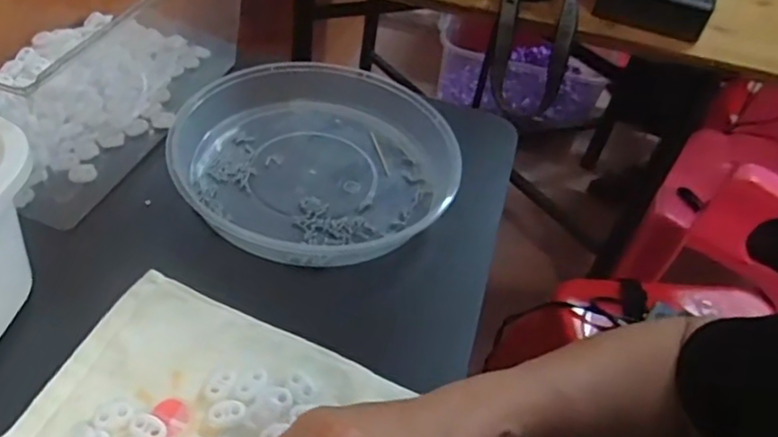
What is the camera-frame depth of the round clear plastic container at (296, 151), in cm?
52.7
